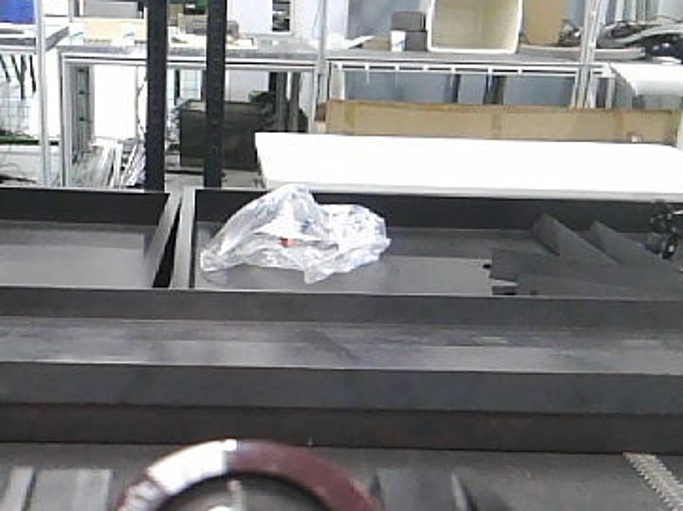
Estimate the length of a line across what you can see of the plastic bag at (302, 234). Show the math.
Real span ≈ 26.9 cm
Edges: (223, 225), (387, 244)
Span in pixels = √((387 - 223)² + (244 - 225)²) = 165 px
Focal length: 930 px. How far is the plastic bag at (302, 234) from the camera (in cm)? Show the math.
Distance from the camera = focal length × real span / span in pixels = 930 × 26.9 / 165 = 151.6 cm
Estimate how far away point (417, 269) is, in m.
1.48
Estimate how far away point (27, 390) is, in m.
0.77
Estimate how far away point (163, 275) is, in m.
1.39
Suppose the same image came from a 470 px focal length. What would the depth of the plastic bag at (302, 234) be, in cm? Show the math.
Distance from the camera = focal length × real span / span in pixels = 470 × 26.9 / 165 = 76.6 cm
